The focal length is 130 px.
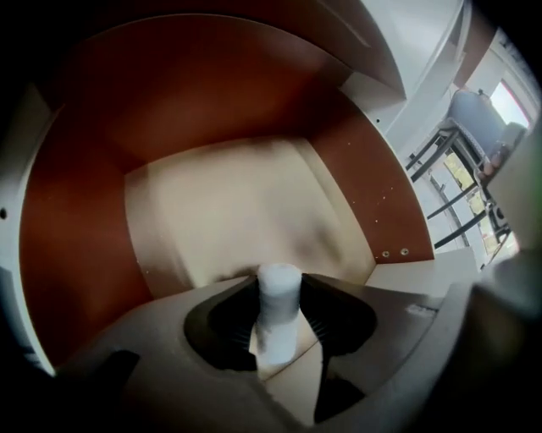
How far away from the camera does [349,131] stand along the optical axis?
5.37 inches

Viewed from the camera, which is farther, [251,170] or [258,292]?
[251,170]

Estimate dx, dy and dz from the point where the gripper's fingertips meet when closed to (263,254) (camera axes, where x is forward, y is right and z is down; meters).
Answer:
(0.016, -0.017, -0.015)

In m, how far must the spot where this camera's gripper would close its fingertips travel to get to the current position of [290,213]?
0.07

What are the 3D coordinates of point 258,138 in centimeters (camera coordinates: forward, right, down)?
(15.7, -1.9, -10.6)

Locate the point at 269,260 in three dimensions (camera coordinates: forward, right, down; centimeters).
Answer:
(12.5, -0.3, 4.5)

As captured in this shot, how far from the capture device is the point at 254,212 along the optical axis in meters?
0.13

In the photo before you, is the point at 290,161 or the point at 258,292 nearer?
the point at 258,292

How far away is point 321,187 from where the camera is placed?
17.6 cm

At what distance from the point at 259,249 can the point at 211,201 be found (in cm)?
6.8

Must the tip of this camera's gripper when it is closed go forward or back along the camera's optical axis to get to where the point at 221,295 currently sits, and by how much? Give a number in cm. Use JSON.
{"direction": "back", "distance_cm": 5.0}

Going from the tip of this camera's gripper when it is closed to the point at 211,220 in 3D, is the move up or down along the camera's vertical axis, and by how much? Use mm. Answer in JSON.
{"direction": "up", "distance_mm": 49}

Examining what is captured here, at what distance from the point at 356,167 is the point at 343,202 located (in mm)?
57

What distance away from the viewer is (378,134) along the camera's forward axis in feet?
0.36

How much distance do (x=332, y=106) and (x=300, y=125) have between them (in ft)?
0.18

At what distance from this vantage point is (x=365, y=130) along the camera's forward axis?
11.9 cm

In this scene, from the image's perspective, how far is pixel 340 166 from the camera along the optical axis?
0.568ft

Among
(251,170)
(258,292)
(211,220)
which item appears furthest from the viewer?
(251,170)

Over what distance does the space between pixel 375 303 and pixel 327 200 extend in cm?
14.8

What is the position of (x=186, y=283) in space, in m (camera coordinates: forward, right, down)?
(0.093, -0.076, 0.060)

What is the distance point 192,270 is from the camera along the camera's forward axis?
9.9cm

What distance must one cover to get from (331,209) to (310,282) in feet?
0.40

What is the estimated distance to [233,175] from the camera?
134 millimetres

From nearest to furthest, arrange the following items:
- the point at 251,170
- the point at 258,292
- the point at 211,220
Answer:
the point at 258,292 < the point at 211,220 < the point at 251,170

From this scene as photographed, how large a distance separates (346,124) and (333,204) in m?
0.11

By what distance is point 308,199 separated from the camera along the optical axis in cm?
16.2
